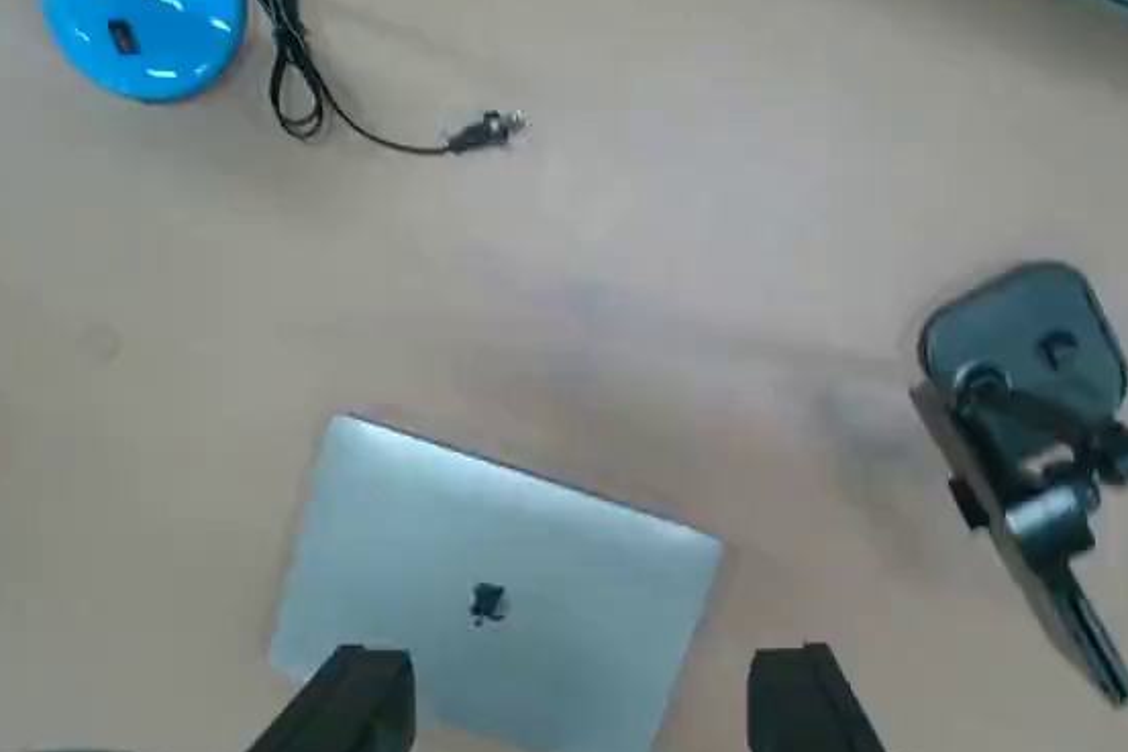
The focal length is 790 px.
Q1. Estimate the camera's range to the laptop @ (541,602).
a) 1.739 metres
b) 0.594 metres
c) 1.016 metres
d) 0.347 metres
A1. b

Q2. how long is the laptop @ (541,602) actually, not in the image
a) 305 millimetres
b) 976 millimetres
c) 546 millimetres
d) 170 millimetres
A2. a

